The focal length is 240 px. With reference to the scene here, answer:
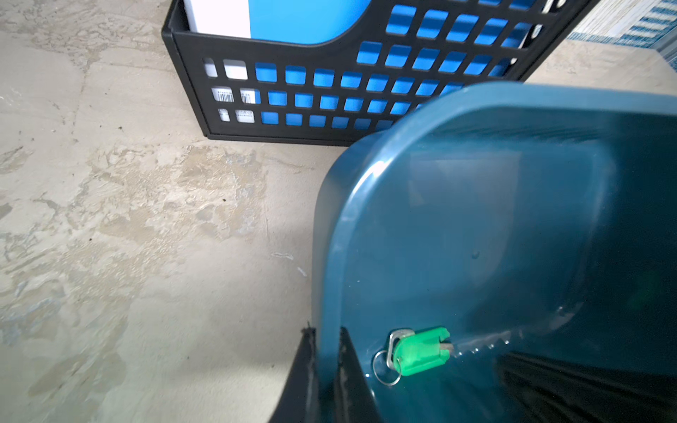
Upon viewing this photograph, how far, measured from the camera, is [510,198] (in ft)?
0.49

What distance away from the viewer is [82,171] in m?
0.19

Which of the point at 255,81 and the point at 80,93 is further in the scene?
the point at 80,93

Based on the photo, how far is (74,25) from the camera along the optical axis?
251 millimetres

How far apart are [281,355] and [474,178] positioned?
161 mm

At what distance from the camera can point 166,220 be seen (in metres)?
0.18

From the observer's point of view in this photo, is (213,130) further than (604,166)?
Yes

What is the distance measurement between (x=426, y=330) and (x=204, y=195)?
0.19m

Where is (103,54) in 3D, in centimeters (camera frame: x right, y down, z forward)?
(-22.8, -14.4, 24.0)

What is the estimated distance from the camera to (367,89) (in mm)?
182

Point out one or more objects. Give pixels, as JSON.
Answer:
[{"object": "storage box", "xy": [366, 176]}]

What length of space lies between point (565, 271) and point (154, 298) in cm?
29.0

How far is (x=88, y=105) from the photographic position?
0.21 m

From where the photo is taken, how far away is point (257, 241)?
185 millimetres

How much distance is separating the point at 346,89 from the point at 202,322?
18.5 centimetres

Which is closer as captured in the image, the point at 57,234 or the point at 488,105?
the point at 488,105

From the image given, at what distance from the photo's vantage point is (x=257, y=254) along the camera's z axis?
0.18 meters

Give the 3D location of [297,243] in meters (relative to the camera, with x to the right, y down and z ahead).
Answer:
(-0.024, 0.028, 0.188)
